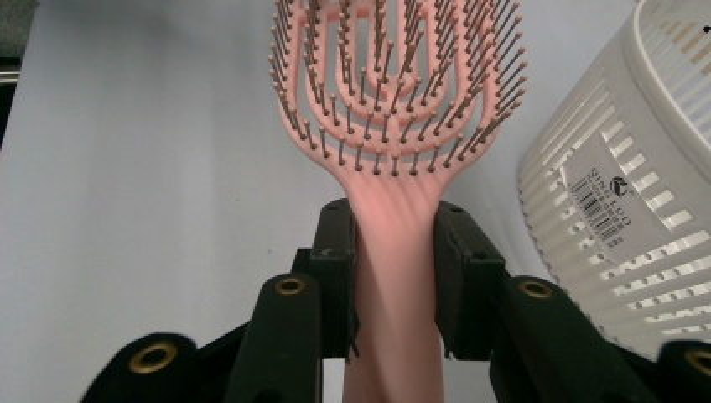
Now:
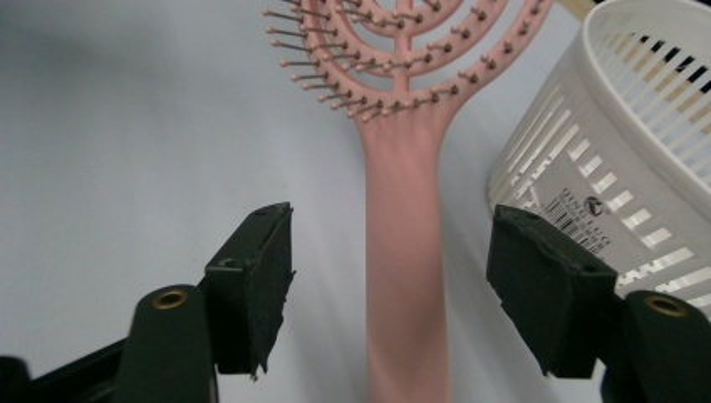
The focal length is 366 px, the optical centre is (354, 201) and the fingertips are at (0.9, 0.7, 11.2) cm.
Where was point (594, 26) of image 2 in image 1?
[647, 10]
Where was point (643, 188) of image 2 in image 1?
[669, 170]
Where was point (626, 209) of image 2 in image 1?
[650, 190]
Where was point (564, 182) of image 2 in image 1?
[593, 162]
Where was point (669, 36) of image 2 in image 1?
out of view
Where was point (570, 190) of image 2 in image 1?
[599, 170]
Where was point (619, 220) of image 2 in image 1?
[642, 201]
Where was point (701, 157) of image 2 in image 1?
out of view
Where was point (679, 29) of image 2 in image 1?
out of view
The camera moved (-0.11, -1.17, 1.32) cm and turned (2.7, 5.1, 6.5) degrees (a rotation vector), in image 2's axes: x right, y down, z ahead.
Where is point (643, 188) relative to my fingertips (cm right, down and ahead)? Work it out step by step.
Match in image 1: (669, 170)
Lens distortion: small
Without the rotation = (669, 170) rotated by (-2.7, -5.1, -6.5) degrees = (611, 158)
Shift in x = 611 - 643 = -32 px
Pixels from centre = 611 - 354 = 257 px
Depth = (focal length × move right - pixels from centre × move ahead) / shift = (366 × (-0.11) - 257 × 1.32) / (-32) = (-40.26 - 339.24) / (-32) = -379.5 / (-32) = 11.9 cm
Right of the camera = (x - centre x) × depth / focal length = (643 - 354) × 11.9 / 366 = 9.4 cm
Down from the camera = (y - centre y) × depth / focal length = (188 - 201) × 11.9 / 366 = -0.4 cm
From the fingertips = (right, down, depth) - fingertips = (9.4, -0.4, 11.9) - (0.9, 0.7, 11.2) = (8.5, -1.1, 0.7) cm
Between the fingers? no
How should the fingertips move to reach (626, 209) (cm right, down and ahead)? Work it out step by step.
Match in image 1: (650, 190)
Lens distortion: small
Without the rotation = (650, 190) rotated by (-2.7, -5.1, -6.5) degrees = (597, 178)
Shift in y = 178 - 209 = -31 px
Pixels from centre = 178 - 201 = -23 px
Depth = (focal length × move down - pixels from centre × move ahead) / shift = (366 × (-1.17) - (-23) × 1.32) / (-31) = (-428.22 - (-30.36)) / (-31) = -397.86 / (-31) = 12.8 cm
Right of the camera = (x - centre x) × depth / focal length = (626 - 354) × 12.8 / 366 = 9.5 cm
Down from the camera = (y - centre y) × depth / focal length = (209 - 201) × 12.8 / 366 = 0.3 cm
From the fingertips = (right, down, depth) - fingertips = (9.5, 0.3, 12.8) - (0.9, 0.7, 11.2) = (8.6, -0.4, 1.6) cm
Between the fingers? no
